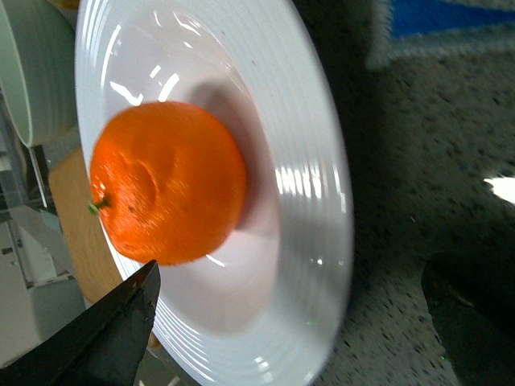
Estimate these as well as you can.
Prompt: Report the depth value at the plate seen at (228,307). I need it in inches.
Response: 6.4 inches

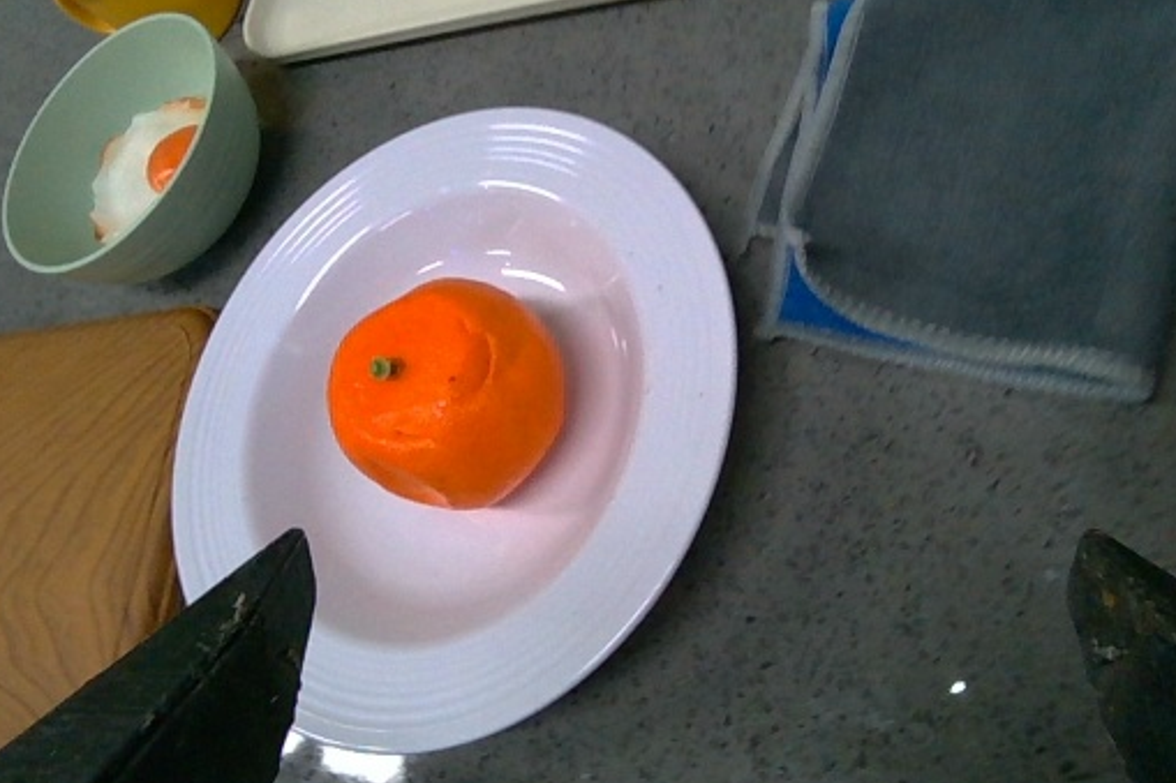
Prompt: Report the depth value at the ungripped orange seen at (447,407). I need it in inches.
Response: 10.6 inches

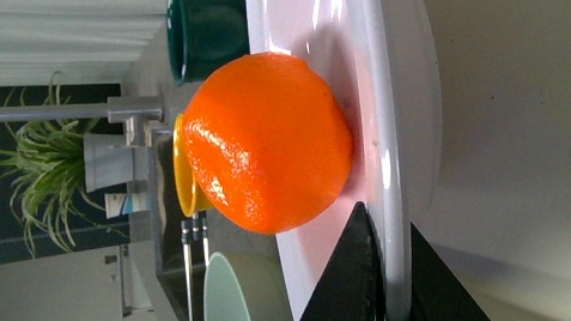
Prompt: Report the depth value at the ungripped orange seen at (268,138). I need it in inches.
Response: 5.6 inches

